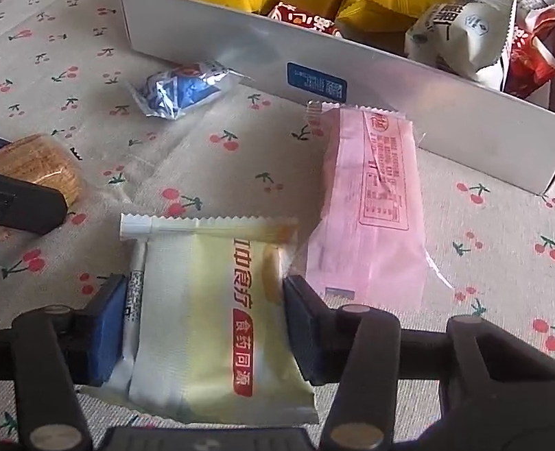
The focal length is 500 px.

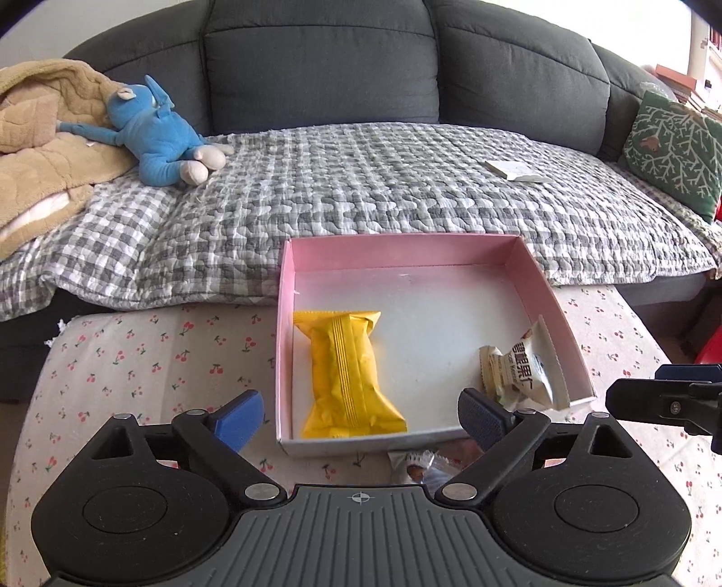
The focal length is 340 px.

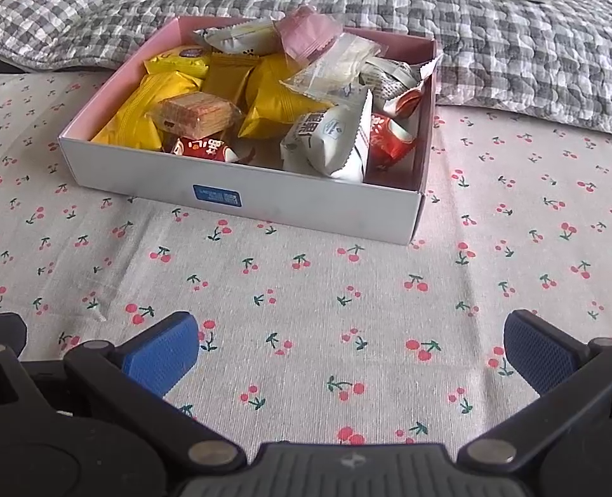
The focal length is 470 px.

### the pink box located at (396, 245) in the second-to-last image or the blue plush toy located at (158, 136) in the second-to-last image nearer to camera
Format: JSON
{"answer": "pink box"}

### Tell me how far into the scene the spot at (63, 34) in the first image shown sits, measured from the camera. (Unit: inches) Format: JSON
{"answer_in": 12.3}

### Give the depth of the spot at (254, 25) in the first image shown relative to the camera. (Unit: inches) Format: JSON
{"answer_in": 9.2}

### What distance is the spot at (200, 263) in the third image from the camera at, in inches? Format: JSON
{"answer_in": 11.0}

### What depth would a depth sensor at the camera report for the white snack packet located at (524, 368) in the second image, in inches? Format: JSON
{"answer_in": 8.9}

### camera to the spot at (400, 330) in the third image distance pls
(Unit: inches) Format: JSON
{"answer_in": 9.7}

